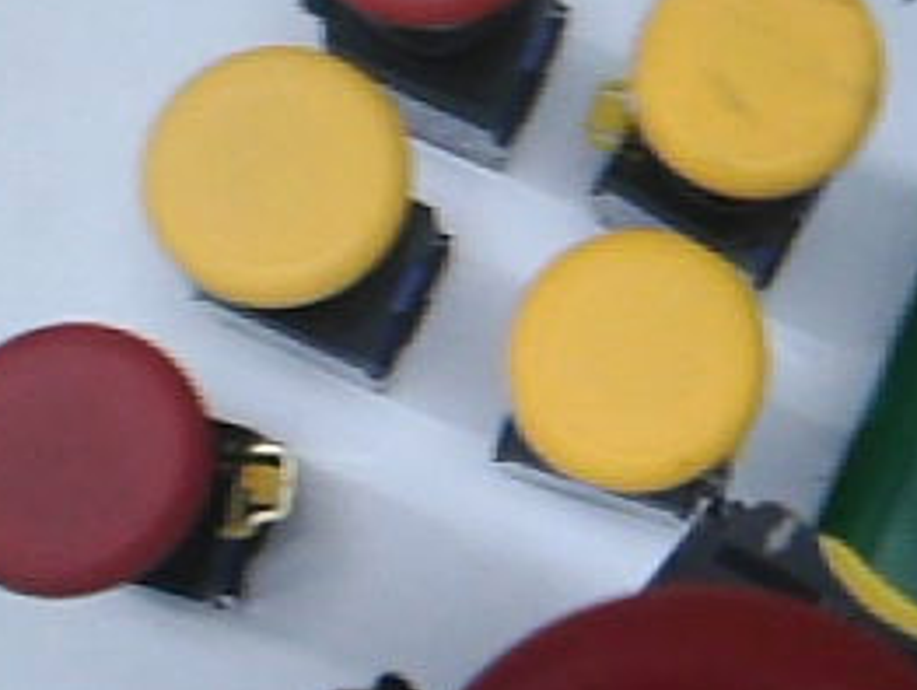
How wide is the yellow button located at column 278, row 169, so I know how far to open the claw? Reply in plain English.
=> Looks like 1.4 inches.
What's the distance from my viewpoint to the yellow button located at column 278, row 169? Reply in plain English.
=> Approximately 9.6 inches.
